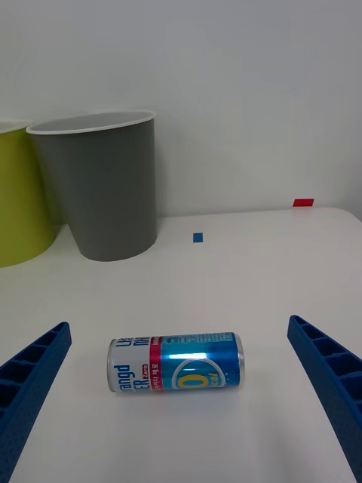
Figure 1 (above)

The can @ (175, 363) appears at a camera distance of 29 centimeters.
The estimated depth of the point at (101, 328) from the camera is 39 centimeters.
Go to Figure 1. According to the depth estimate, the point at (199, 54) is 52 centimeters from the camera.
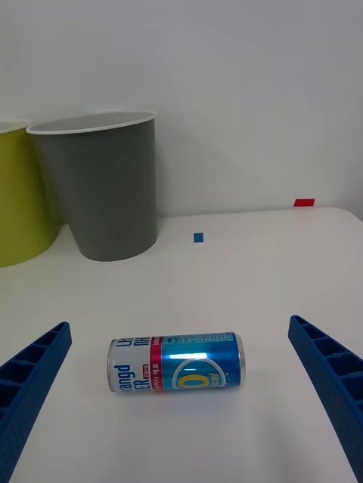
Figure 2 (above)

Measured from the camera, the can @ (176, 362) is 29 centimeters away.
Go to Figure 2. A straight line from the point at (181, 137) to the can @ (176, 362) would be 45 centimeters long.
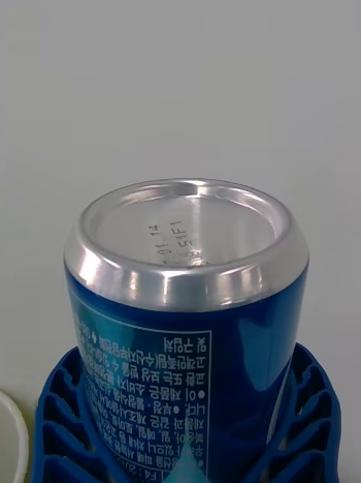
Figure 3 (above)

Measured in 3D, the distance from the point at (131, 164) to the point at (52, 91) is 6 centimeters.
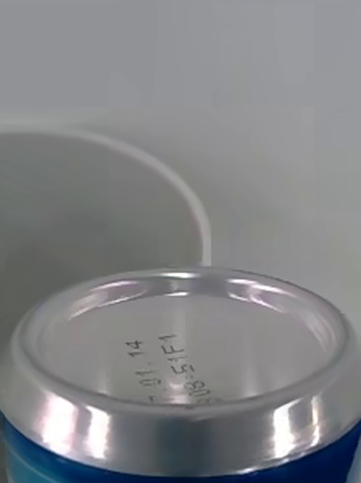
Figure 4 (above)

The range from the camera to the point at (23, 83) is 36 centimeters.
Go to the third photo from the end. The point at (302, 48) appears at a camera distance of 52 centimeters.
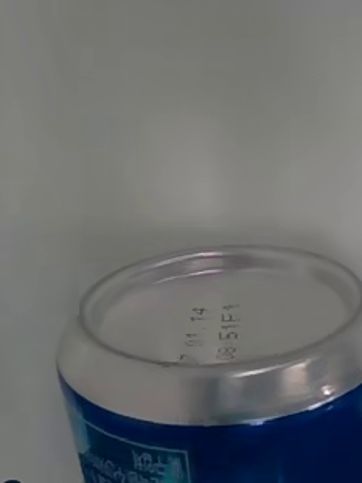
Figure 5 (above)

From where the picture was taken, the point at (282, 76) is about 11 centimeters away.
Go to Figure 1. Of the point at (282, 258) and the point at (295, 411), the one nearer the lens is the point at (295, 411).
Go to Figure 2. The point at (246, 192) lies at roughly 65 centimeters from the camera.
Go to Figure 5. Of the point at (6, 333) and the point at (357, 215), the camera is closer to the point at (357, 215).
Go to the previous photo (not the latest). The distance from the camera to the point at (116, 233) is 38 centimeters.
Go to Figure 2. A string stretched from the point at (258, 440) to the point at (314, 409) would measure 6 centimeters.
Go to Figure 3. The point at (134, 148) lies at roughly 22 centimeters from the camera.
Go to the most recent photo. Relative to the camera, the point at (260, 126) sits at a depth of 11 centimeters.
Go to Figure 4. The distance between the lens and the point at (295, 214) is 42 centimeters.
